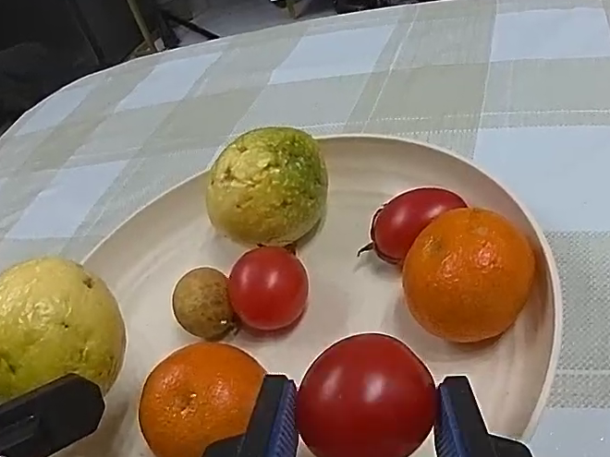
| the large red tomato width estimate | 3.0 cm. |
| the large red tomato distance from lens | 11.1 cm. |
| measured depth of the plate | 14.5 cm. |
